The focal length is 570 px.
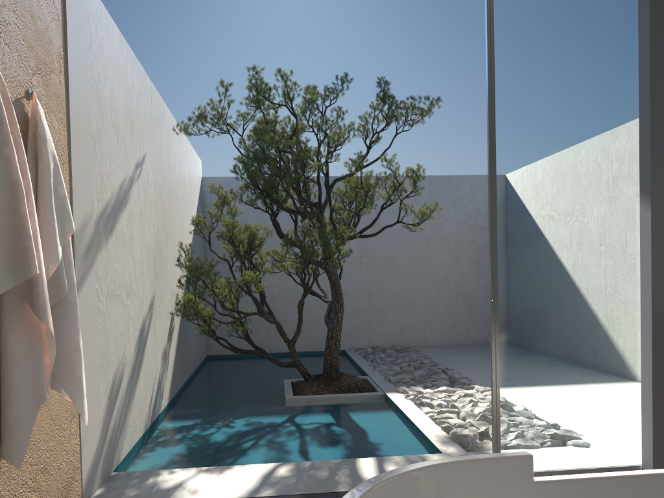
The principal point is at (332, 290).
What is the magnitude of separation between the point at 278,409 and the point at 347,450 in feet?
4.76

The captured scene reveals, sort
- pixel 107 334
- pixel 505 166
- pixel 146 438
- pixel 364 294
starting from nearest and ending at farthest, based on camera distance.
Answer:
pixel 505 166 → pixel 107 334 → pixel 146 438 → pixel 364 294

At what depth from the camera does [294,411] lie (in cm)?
532

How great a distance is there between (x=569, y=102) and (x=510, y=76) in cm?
37

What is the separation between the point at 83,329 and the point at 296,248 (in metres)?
5.97

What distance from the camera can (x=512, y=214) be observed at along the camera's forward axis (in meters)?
3.27

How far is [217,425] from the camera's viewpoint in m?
4.89

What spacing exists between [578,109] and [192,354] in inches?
214

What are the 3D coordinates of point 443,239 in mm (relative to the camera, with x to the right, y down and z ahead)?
(1791, -822, 9237)

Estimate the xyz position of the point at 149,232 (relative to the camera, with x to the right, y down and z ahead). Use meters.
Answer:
(-1.57, -0.50, 4.93)

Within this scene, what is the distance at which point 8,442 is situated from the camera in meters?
2.13

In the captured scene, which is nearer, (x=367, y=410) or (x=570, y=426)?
(x=570, y=426)

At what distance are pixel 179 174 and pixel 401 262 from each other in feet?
12.8

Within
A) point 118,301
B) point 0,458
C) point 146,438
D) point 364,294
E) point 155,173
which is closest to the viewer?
point 0,458

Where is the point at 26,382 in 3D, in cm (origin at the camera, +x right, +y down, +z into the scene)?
(-118, 35, 222)

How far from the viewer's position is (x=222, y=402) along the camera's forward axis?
5784 millimetres

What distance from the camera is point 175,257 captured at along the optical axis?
20.4 feet

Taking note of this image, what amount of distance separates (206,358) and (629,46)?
7.01 meters

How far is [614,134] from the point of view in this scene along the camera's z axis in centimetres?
332

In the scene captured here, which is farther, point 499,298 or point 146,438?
point 146,438

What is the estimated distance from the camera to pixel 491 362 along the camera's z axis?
328 centimetres

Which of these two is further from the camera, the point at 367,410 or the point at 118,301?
the point at 367,410

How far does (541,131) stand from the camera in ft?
10.7
